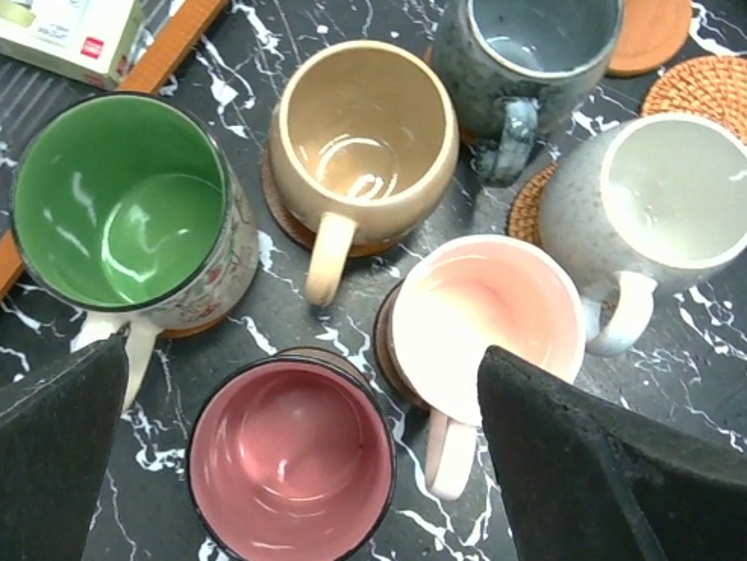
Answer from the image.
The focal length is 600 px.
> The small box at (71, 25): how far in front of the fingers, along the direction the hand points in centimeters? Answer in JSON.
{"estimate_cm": 27.4}
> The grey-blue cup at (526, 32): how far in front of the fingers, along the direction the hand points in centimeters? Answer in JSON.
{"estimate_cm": 27.8}
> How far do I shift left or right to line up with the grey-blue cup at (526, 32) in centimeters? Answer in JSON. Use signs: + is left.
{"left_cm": -13.8}
